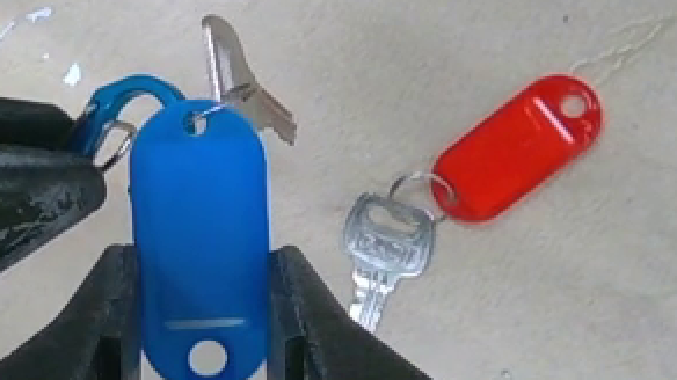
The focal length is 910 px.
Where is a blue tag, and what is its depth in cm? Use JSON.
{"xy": [200, 177], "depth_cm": 14.5}
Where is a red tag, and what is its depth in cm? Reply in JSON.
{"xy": [550, 121], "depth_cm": 23.6}
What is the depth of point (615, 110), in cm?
23.4
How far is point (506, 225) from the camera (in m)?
0.245
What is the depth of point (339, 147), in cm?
25.7
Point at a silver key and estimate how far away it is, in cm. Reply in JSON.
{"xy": [390, 235], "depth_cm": 25.4}
